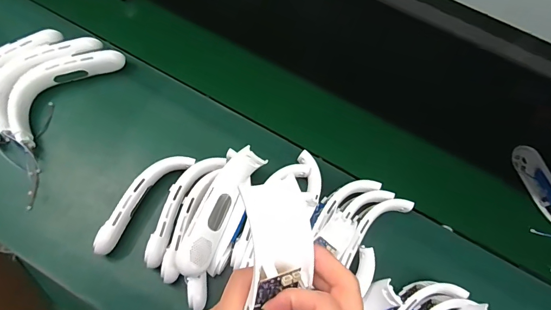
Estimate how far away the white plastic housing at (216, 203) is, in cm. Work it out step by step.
Edges: (251, 150), (181, 274)
Physical size ~ 20.8 cm
Size in the image = sqrt((251 - 181)**2 + (274 - 150)**2) = 142 px
Focal length ~ 360 px
Depth = focal length * physical size / size in the image = 360 * 20.8 / 142 = 52.7 cm
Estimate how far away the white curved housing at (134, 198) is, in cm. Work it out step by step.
Edges: (183, 156), (93, 251)
Physical size ~ 20.9 cm
Size in the image = sqrt((183 - 93)**2 + (251 - 156)**2) = 131 px
Depth = focal length * physical size / size in the image = 360 * 20.9 / 131 = 57.4 cm
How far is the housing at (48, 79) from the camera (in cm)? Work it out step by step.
Edges: (17, 141), (117, 50)
Physical size ~ 23.9 cm
Size in the image = sqrt((117 - 17)**2 + (141 - 50)**2) = 135 px
Depth = focal length * physical size / size in the image = 360 * 23.9 / 135 = 63.7 cm
